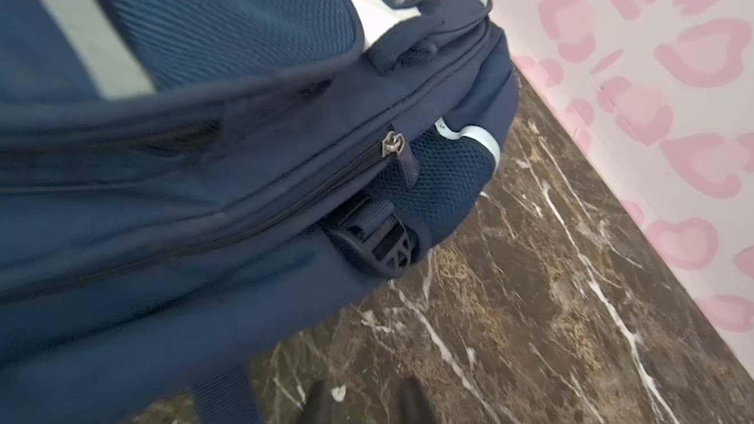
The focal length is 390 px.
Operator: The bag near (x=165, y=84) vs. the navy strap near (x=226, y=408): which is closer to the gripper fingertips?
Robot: the bag
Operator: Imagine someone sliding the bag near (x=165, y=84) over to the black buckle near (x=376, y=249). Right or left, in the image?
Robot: right
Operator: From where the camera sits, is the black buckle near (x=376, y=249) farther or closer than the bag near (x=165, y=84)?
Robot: farther
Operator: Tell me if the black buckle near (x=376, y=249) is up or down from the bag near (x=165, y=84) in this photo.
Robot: down
